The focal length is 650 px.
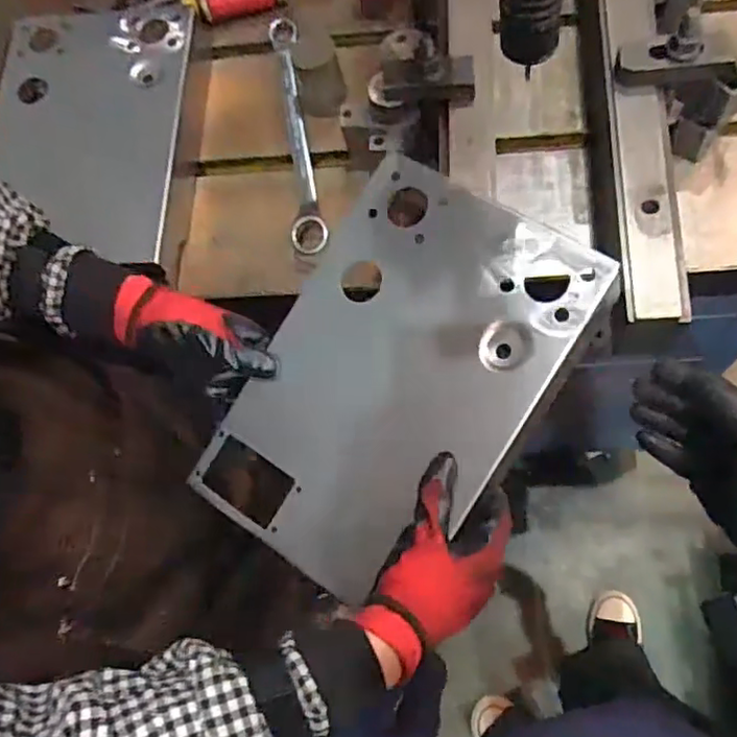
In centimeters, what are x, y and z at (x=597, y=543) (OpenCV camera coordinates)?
(45.7, 34.8, 123.6)

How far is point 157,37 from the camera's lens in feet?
2.473

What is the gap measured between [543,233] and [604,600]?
3.053 feet

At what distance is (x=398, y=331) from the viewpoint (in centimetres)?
48.7

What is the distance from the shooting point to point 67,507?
50.7 cm

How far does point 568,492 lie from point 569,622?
26.3 cm

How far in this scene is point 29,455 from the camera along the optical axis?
0.495 metres

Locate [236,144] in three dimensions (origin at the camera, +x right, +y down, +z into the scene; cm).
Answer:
(-13.4, -23.0, 72.8)

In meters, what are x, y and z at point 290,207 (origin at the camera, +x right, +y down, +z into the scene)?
(-0.072, -0.154, 0.663)

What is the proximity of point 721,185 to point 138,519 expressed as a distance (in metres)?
0.611

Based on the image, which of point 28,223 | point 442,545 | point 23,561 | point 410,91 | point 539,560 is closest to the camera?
point 442,545

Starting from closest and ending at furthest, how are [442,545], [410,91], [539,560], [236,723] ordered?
[236,723], [442,545], [410,91], [539,560]

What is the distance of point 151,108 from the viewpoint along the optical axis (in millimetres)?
725

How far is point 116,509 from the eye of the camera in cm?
54.1

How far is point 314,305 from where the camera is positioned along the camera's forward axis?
509 mm

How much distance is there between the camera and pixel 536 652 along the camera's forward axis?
3.974 feet

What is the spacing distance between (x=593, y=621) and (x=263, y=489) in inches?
36.53

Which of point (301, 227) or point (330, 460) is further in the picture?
point (301, 227)

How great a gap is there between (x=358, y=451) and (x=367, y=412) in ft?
0.097

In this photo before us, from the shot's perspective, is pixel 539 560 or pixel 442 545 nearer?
pixel 442 545

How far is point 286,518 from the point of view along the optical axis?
0.487m

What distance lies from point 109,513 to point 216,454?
0.102m

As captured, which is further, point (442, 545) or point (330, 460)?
point (330, 460)
